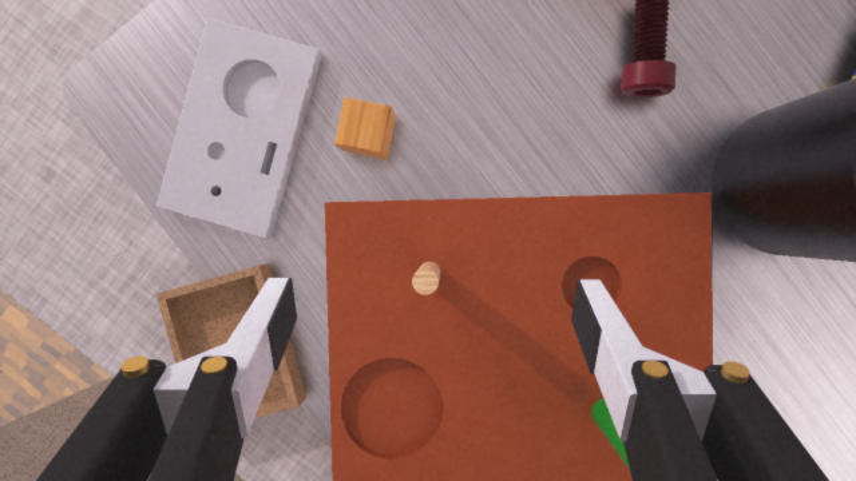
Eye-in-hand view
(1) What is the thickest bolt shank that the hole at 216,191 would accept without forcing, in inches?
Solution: 0.2 inches
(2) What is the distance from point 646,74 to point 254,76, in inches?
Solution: 7.8 inches
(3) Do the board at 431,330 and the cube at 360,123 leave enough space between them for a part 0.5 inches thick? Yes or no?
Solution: yes
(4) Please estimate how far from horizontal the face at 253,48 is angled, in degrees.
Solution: 0 degrees
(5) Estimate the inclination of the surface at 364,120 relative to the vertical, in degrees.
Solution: 90 degrees
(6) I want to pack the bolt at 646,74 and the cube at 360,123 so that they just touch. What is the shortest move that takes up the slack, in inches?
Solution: 4.5 inches
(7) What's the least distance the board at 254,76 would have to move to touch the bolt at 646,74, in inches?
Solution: 6.1 inches
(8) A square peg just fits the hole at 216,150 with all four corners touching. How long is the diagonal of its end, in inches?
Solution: 0.4 inches
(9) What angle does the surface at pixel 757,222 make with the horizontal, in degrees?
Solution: 90 degrees
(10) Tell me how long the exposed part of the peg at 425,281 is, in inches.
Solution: 1.8 inches
